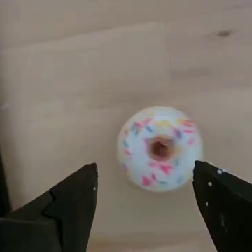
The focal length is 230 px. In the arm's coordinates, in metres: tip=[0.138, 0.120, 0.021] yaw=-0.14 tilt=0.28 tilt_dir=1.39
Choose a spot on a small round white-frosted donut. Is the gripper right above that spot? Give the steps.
Small round white-frosted donut: at (159, 147)
Where the gripper would land: (139, 157)
Gap right in the image ≈ 0.012 m
Gap up in the image ≈ 0.006 m
Image right, in the arm's axes = (cos(yaw), sin(yaw)) = (cos(-0.14), sin(-0.14)) = (0.990, -0.140)
Image up, in the arm's axes = (-sin(yaw), cos(yaw)) = (0.140, 0.990)
Move = gap right · image right + gap up · image up = 0.012 · (0.990, -0.140) + 0.006 · (0.140, 0.990) = (0.013, 0.004) m
Goal = tip + move = (0.138, 0.120) + (0.013, 0.004) = (0.151, 0.124) m
Length of the move = √(0.013² + 0.004²) = 0.014 m
Lined up (within 0.02 m)? 0.014 < 0.02, so yes
